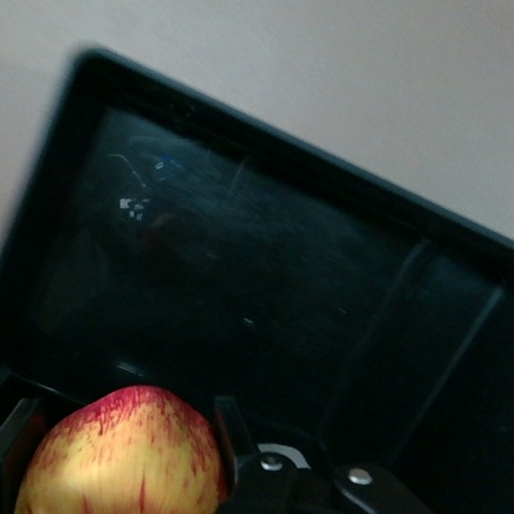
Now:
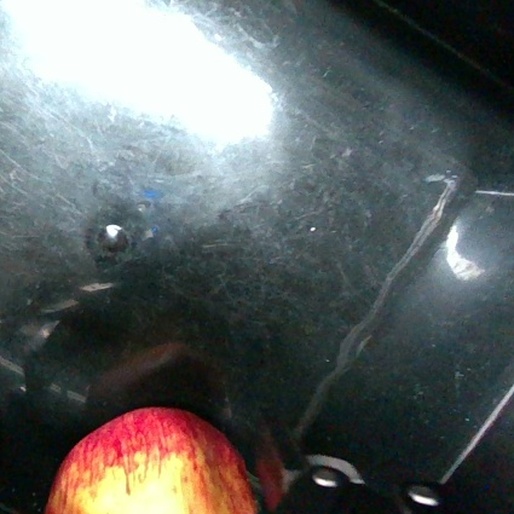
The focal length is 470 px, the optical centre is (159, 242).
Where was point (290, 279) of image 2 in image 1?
[331, 328]
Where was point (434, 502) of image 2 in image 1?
on the gripper
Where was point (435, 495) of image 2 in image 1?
on the gripper
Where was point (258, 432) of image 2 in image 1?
on the gripper
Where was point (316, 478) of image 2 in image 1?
on the gripper
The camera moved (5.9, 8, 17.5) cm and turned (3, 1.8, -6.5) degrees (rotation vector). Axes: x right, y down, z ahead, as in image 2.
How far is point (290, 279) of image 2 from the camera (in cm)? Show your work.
In image 1: (331, 328)
Lens distortion: small
With the camera's turn undone = (331, 328) rotated by (-3, -1.8, 6.5) degrees = (304, 371)
Disparity in y = 371 - 279 = 92 px
Pixels from centre = 371 - 242 = 129 px
Depth = (focal length × move down - pixels from centre × move ahead) / disparity = (470 × 8 - 129 × 17.5) / 92 = (3760 - 2257.5) / 92 = 1502.5 / 92 = 16.3 cm
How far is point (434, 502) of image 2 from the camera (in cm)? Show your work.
In image 1: it moves with the camera, so can't triangulate
Depth by eye ≈ 9.5 cm
